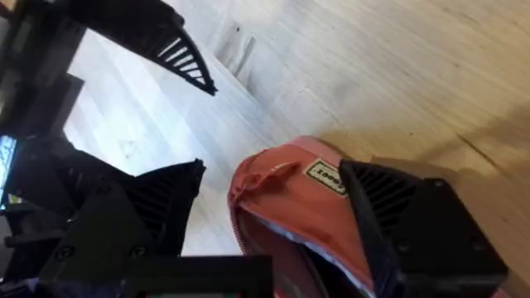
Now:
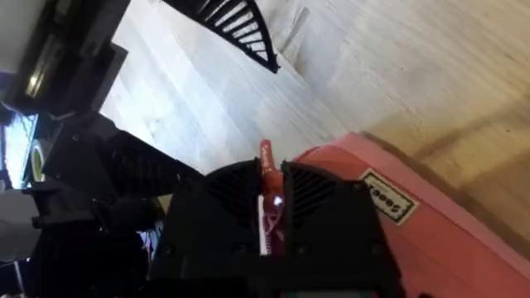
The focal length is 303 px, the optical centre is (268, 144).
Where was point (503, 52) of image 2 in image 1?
[402, 70]
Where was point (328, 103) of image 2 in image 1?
[275, 118]
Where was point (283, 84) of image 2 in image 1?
[239, 104]
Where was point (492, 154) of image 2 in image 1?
[402, 154]
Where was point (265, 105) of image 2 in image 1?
[224, 123]
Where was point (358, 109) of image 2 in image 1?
[299, 123]
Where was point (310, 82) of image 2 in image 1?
[260, 101]
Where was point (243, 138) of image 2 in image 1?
[207, 154]
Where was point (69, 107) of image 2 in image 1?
[39, 129]
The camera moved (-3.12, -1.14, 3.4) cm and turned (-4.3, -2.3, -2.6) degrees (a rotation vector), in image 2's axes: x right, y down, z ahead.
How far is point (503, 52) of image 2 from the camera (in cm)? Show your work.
Match in image 1: (402, 70)
Lens distortion: small
Corrected for the turn = (402, 70) rotated by (4.3, 2.3, 2.6) degrees = (424, 50)
Disparity in x = 424 - 503 = -79 px
Pixels from centre = 424 - 268 = 156 px
Depth = (focal length * move right - pixels from centre * move ahead) / disparity = (303 * (-3.12) - 156 * 3.4) / (-79) = (-945.36 - 530.4) / (-79) = -1475.76 / (-79) = 18.7 cm
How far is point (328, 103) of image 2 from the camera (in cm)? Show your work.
Match in image 1: (275, 118)
Lens distortion: small
Corrected for the turn = (275, 118) rotated by (4.3, 2.3, 2.6) degrees = (289, 95)
Disparity in x = 289 - 328 = -39 px
Pixels from centre = 289 - 268 = 21 px
Depth = (focal length * move right - pixels from centre * move ahead) / disparity = (303 * (-3.12) - 21 * 3.4) / (-39) = (-945.36 - 71.4) / (-39) = -1016.76 / (-39) = 26.1 cm
